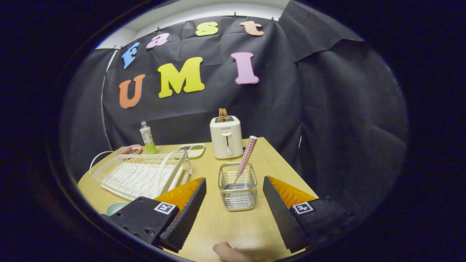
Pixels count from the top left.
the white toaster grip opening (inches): 4.6
